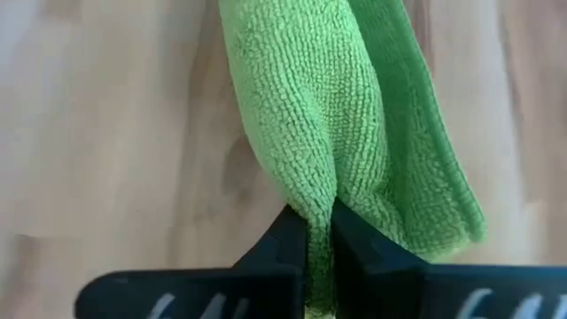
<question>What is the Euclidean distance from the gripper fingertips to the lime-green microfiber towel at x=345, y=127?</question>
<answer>0.033 m.</answer>
